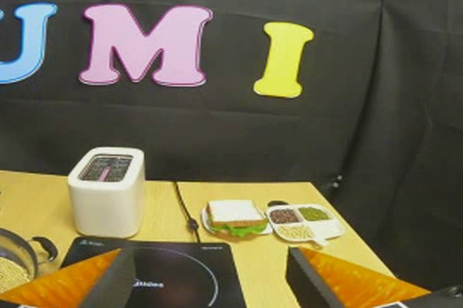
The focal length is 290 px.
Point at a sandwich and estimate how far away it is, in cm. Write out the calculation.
Position in the image: (235, 220)
Endpoints: (207, 218), (266, 218)
Size in the image = 266 - 207 = 59 px
Real size ~ 11.9 cm
Distance = focal length * real size / size in the image = 290 * 11.9 / 59 = 58.5 cm
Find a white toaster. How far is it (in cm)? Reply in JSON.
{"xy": [106, 177], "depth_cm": 52.3}
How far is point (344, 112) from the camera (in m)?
0.983
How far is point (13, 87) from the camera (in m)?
0.776
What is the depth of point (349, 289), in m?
0.092
